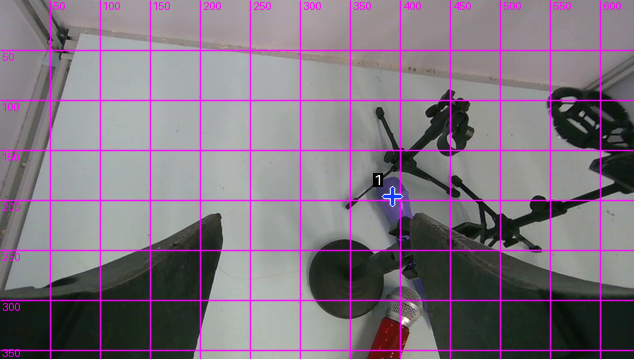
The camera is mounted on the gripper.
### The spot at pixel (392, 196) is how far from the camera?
493mm

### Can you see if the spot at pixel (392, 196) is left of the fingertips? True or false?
false

